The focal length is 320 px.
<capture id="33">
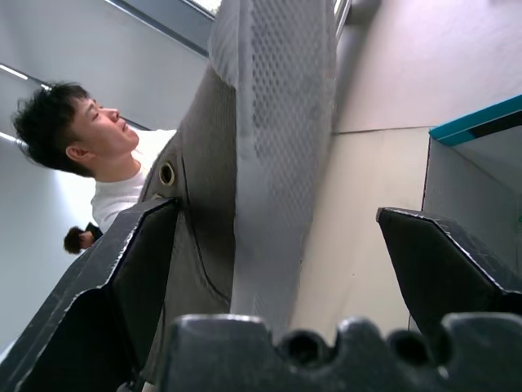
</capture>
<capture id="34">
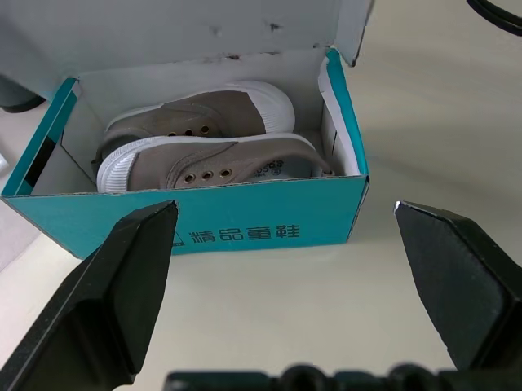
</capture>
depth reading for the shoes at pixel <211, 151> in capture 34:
225 millimetres
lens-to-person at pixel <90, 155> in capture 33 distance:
828 millimetres
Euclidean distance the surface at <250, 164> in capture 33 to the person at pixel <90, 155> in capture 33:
871 millimetres
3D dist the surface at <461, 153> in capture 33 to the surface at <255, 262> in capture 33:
165 millimetres
